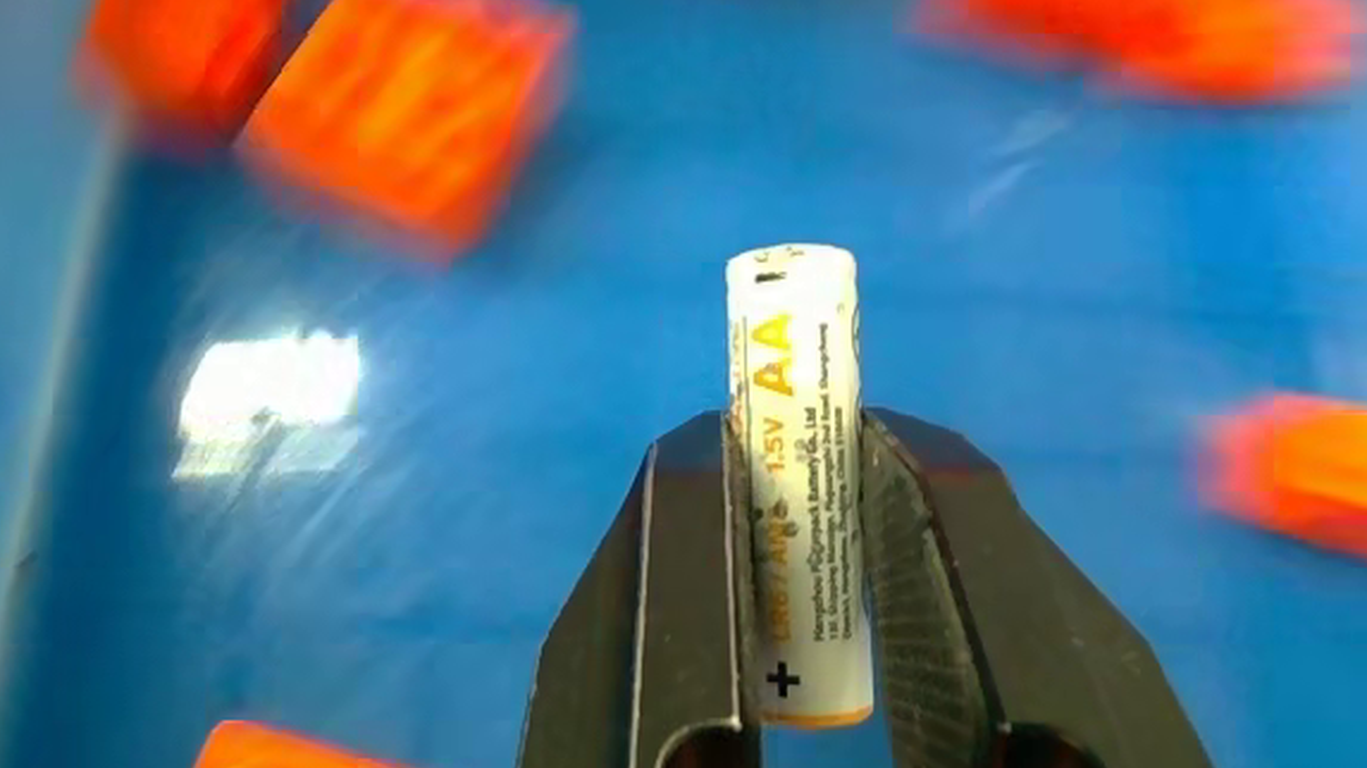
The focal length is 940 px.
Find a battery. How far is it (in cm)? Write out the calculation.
Position in the image: (793, 294)
Opposite edges: (789, 246), (808, 725)
Apparent size = √((808 - 789)² + (725 - 246)²) = 479 px
Actual size ≈ 4.9 cm
Distance = focal length · actual size / apparent size = 940 · 4.9 / 479 = 9.6 cm
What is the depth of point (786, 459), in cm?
9.5
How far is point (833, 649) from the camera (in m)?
0.092
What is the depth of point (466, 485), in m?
0.131
